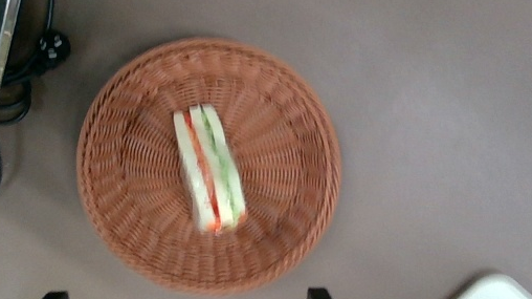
How broad is the basket at pixel column 284, row 167? A rough figure will do. Reply in plain English. -> It's about 291 mm across.
How far back from the lens is the basket at pixel column 284, row 167? A rough figure will do. Reply in plain English. -> Close to 486 mm.
Where along the depth axis is the sandwich at pixel column 207, row 169, counting from the camera? A rough figure will do. Reply in plain English. -> Looks like 417 mm.
